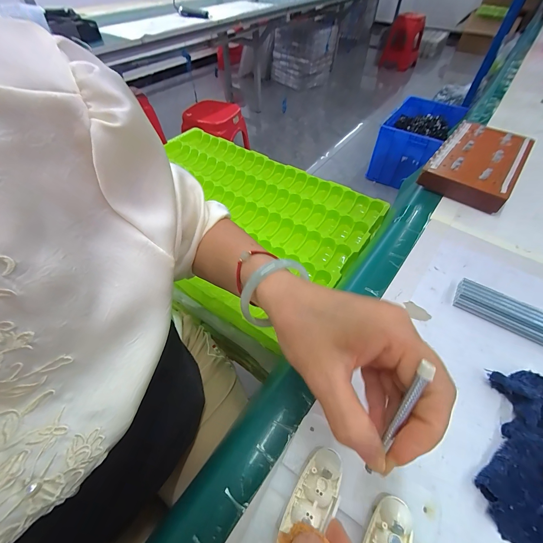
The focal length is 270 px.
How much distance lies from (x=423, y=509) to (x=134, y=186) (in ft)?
0.977

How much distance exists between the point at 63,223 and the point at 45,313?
0.198ft

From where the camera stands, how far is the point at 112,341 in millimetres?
211

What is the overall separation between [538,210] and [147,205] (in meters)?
0.512

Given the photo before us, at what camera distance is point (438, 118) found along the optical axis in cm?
180.7

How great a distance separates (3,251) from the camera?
0.152 meters

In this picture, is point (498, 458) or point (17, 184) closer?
point (17, 184)

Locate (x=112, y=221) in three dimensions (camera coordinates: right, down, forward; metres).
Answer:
(-0.120, -0.038, 0.204)

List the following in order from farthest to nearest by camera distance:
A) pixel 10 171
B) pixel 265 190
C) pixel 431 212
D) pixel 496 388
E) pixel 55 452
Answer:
pixel 265 190 > pixel 431 212 > pixel 496 388 > pixel 55 452 > pixel 10 171

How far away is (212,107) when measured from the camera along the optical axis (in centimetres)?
159.5

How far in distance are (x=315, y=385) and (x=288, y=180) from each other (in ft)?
1.988

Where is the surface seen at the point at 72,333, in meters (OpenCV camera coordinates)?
(-0.141, 0.044, 0.191)

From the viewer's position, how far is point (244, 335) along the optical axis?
44.2 cm

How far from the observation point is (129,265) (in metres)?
0.214

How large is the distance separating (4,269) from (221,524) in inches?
8.22

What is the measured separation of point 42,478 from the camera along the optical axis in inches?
6.67

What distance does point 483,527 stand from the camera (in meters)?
0.181

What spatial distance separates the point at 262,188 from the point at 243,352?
1.234 ft

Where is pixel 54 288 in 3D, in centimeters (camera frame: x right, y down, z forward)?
(-14.1, 1.1, 17.5)

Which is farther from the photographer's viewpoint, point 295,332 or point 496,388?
point 496,388

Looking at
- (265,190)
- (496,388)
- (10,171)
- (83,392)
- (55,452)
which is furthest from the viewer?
(265,190)

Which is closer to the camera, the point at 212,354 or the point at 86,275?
the point at 86,275

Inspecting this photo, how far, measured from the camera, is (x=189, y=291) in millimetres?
454
